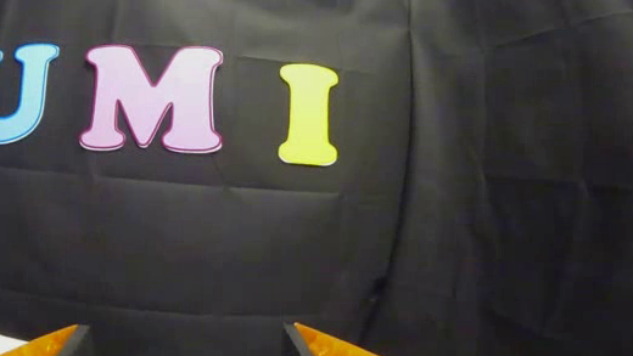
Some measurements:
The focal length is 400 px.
Measured from the camera, the closer of the point at (66, 317) and the point at (311, 79) is the point at (66, 317).
In this image, the depth of the point at (96, 50) is roughly eighty-four centimetres.
The depth of the point at (28, 178) is seventy-six centimetres.
The distance between the lens and the point at (222, 129) is ninety-four centimetres.
The distance between the lens and the point at (500, 136) is ninety-six centimetres.
The camera is separated from the point at (116, 182) by eighty-four centimetres.
